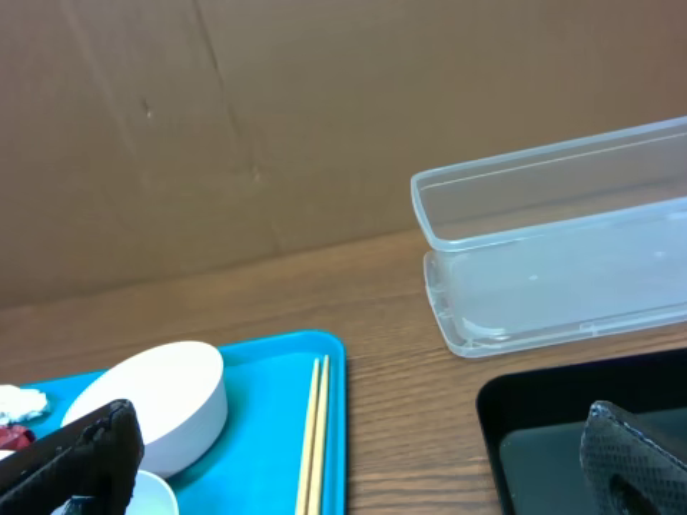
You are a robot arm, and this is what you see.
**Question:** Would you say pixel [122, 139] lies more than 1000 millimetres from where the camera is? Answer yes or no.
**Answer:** no

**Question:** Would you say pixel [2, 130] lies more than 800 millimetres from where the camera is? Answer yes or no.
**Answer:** no

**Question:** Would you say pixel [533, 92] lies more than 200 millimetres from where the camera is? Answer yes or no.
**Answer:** yes

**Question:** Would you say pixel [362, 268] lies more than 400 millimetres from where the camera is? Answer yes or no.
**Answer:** yes

